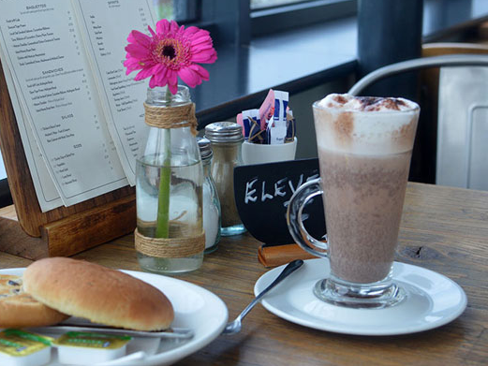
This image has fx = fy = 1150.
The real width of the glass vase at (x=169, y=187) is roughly 5.1 centimetres.
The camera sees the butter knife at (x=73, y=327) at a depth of 77.3 centimetres.
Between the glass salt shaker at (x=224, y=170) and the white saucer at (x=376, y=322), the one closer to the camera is the white saucer.
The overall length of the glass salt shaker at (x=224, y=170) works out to 10.1 centimetres.
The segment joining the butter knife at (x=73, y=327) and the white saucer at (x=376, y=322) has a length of 21.4 centimetres.
